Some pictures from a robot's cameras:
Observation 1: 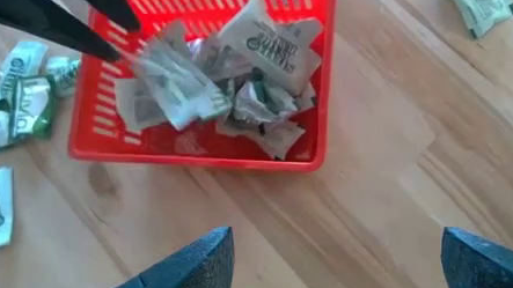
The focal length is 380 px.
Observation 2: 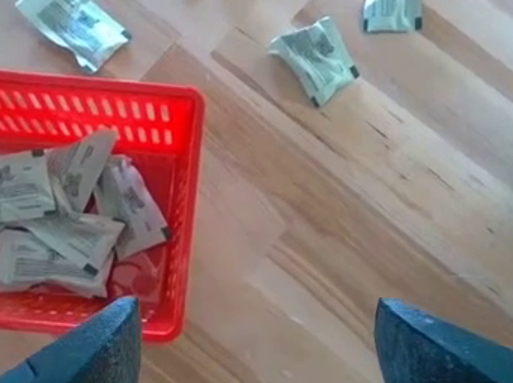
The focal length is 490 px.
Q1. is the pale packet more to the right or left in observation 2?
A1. left

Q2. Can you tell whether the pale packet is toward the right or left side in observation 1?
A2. left

